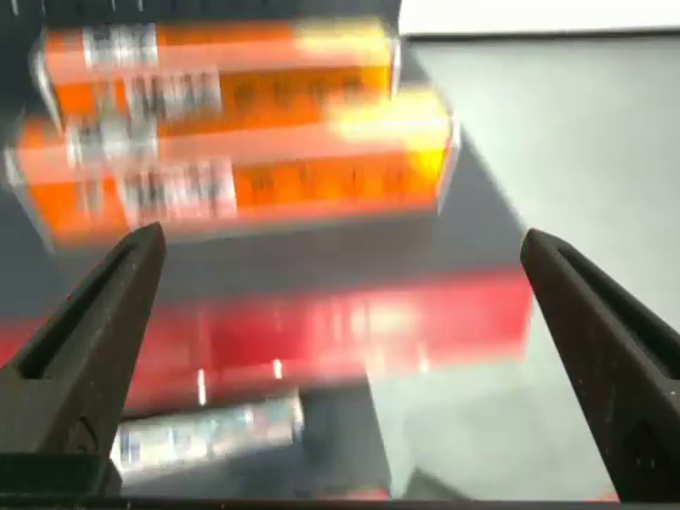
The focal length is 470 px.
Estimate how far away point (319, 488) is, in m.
0.574
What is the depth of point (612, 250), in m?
1.935
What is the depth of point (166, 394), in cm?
22.4
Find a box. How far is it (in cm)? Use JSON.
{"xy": [261, 70], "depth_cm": 25.2}
